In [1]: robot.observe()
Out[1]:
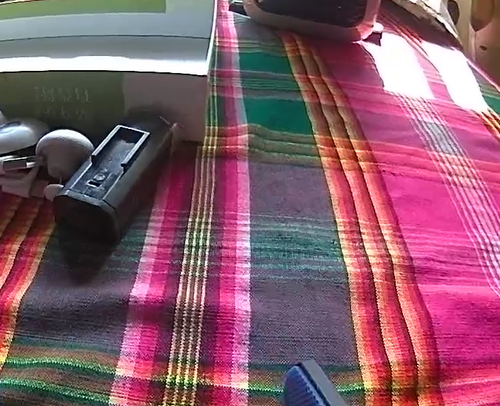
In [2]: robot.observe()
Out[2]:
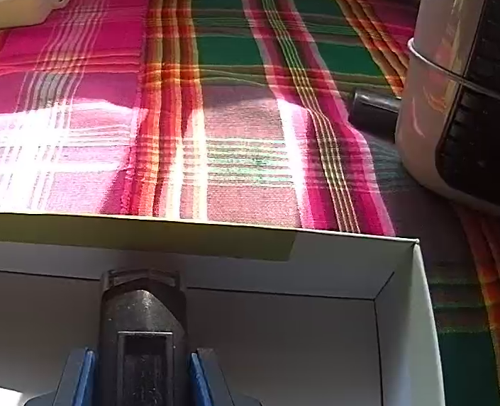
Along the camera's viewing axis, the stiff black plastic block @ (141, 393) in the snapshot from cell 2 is 3.9 inches out.
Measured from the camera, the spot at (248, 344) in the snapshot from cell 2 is 5.2 inches away.
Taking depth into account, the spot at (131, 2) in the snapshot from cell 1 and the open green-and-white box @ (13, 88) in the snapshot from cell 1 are 5.8 inches apart.
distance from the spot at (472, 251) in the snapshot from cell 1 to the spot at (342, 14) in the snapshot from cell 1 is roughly 9.1 inches
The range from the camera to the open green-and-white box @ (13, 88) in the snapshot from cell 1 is 7.2 inches.
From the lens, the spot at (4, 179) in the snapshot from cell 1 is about 6.4 inches away.
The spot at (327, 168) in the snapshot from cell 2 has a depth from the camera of 7.6 inches.
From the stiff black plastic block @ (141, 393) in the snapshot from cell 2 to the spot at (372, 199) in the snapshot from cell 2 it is 4.9 inches.
